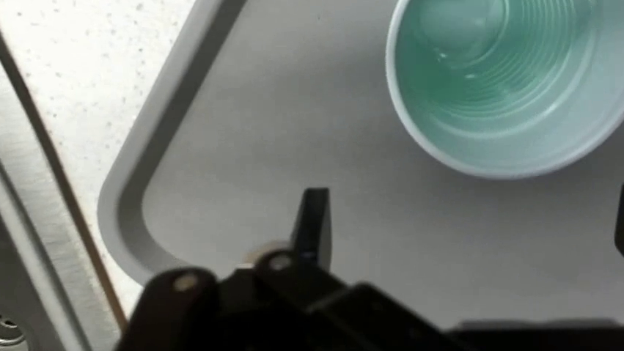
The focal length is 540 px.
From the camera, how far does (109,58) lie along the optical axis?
0.305 meters

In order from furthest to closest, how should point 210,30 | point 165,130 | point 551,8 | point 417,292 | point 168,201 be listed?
point 417,292
point 168,201
point 165,130
point 210,30
point 551,8

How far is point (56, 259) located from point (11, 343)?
308mm

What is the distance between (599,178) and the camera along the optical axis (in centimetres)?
31.9

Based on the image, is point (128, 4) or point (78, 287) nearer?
point (128, 4)

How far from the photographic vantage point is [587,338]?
0.285 feet

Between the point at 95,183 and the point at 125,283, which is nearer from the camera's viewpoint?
the point at 95,183

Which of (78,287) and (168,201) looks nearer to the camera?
(168,201)

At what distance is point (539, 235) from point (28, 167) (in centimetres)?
31.6

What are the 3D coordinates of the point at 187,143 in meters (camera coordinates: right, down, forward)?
(-0.072, -0.019, 0.322)

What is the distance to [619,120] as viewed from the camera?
0.182 meters

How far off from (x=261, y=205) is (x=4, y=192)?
0.153m

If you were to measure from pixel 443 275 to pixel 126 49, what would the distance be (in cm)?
23.8

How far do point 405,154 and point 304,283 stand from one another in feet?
0.729

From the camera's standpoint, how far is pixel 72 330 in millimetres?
388

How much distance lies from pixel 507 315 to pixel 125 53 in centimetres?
29.7

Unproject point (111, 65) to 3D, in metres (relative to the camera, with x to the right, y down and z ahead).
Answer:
(-0.109, -0.061, 0.307)

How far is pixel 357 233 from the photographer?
0.344 metres

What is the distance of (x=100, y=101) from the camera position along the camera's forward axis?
0.317 meters

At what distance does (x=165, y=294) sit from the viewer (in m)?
0.107

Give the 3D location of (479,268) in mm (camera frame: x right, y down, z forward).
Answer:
(112, 62, 351)

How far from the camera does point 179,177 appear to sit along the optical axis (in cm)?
33.2

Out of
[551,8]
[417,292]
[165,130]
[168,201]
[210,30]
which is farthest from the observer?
[417,292]
